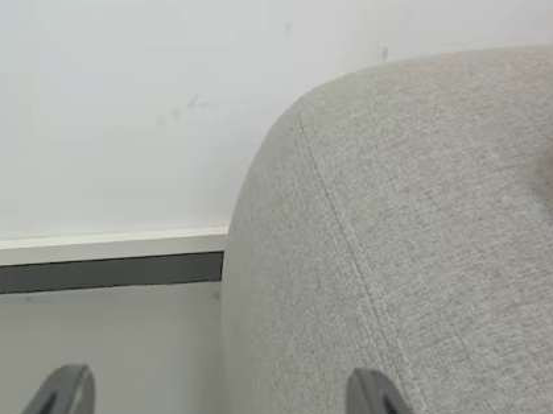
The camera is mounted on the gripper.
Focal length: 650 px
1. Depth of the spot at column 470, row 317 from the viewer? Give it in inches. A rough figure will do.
It's roughly 8 inches from the lens.
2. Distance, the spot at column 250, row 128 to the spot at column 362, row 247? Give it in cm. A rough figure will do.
It's about 41 centimetres.
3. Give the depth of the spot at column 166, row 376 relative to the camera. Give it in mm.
Its depth is about 625 millimetres.
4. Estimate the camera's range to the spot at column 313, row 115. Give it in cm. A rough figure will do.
I'd estimate 36 centimetres.
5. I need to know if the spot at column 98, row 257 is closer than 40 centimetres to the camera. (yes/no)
No
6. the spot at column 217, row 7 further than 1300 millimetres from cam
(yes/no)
No
